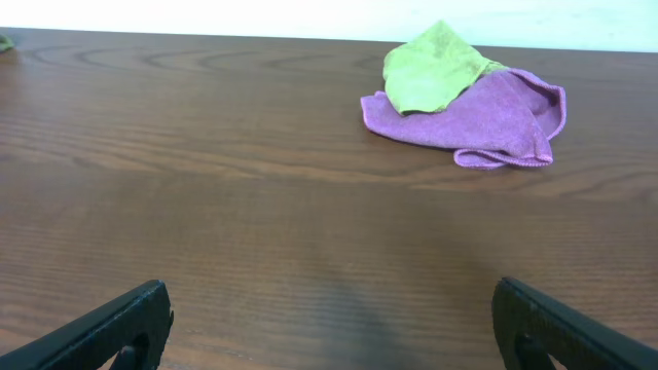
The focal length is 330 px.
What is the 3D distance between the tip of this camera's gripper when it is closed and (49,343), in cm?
6.2

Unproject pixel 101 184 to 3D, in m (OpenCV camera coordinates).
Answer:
(-0.218, 0.001, 0.321)

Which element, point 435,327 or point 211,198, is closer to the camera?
point 435,327

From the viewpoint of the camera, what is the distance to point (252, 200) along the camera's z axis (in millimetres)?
307

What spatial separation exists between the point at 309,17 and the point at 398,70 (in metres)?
0.227

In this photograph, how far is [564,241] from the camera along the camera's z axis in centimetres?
27.5

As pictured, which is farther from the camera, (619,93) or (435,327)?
(619,93)

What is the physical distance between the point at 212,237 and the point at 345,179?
0.440 feet

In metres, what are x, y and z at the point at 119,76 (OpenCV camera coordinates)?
(-0.298, -0.154, 0.477)

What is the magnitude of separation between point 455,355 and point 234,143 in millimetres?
285

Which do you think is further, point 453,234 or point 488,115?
point 488,115

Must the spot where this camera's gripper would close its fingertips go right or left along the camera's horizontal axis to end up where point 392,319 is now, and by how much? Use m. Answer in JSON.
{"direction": "right", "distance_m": 0.046}

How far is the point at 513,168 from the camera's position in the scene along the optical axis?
33.8 cm

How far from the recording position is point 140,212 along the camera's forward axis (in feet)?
0.974

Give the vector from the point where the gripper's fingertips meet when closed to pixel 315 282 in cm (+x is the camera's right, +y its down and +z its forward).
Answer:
(-0.8, 3.9, 15.5)

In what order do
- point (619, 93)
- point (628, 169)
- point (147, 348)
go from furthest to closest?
point (619, 93)
point (628, 169)
point (147, 348)

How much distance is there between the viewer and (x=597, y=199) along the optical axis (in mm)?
308

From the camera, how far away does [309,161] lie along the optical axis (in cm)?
34.5

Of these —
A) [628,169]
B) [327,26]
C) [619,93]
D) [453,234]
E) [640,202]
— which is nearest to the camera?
[453,234]

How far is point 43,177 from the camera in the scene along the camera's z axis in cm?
32.8

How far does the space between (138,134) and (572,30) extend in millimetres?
658

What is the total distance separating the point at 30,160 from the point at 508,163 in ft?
1.632

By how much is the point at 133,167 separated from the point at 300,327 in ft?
0.792

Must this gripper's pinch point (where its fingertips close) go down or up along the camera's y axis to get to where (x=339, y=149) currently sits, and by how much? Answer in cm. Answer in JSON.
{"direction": "up", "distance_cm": 7.1}

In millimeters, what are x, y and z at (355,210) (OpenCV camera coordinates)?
(26, 24, 299)

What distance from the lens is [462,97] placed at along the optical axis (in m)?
0.346

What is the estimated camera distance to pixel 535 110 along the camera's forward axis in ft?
1.198
